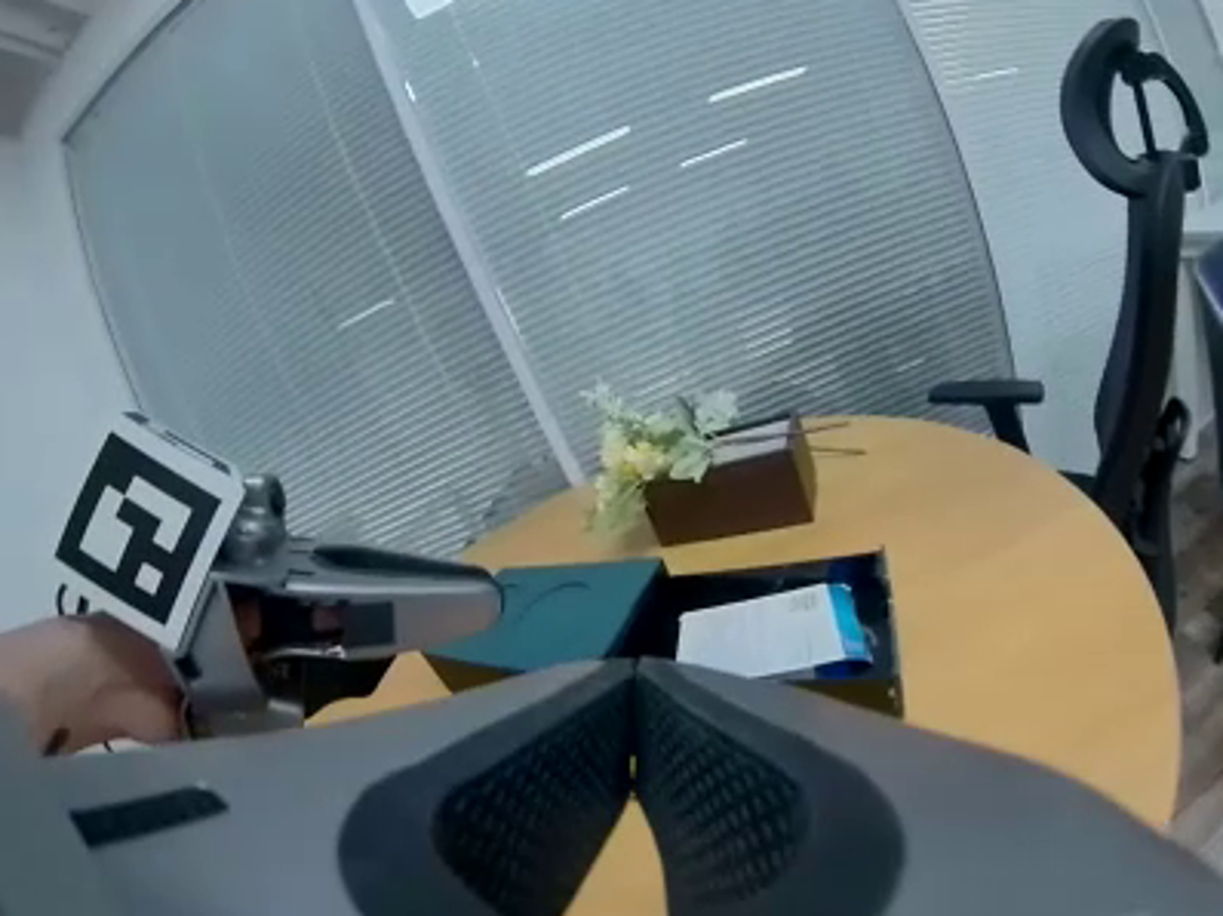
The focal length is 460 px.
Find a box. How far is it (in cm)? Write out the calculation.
Position in the image: (757, 484)
Edge pixels: (646, 495), (813, 467)
Size in the image = √((813 - 646)² + (495 - 467)²) = 169 px
Actual size ≈ 19.8 cm
Depth = focal length · actual size / size in the image = 460 · 19.8 / 169 = 53.9 cm
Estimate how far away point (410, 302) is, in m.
0.920
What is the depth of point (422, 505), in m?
1.040
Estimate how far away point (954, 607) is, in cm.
30.6
